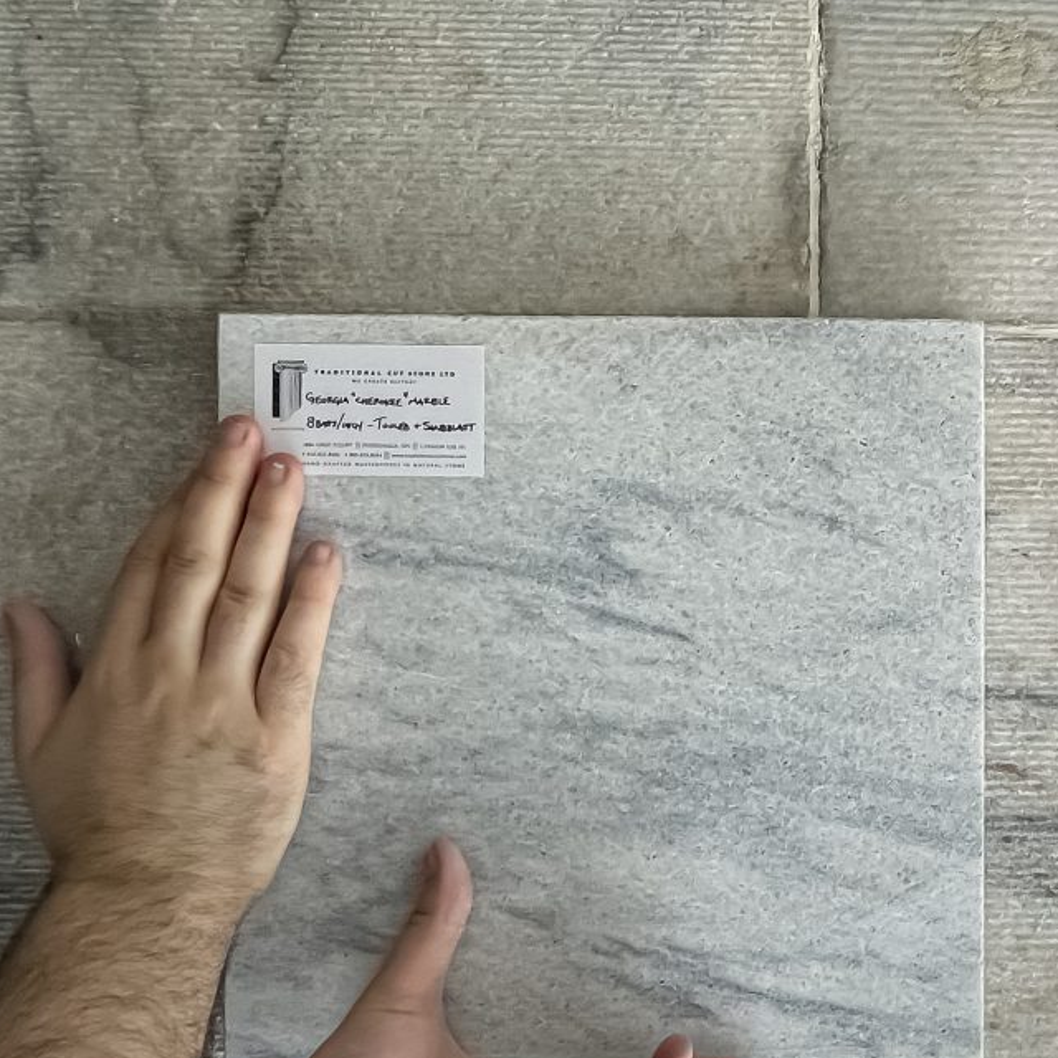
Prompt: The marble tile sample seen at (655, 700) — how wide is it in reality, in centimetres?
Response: about 32.5 centimetres

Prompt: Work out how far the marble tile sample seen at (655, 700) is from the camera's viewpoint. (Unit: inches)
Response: about 29.8 inches

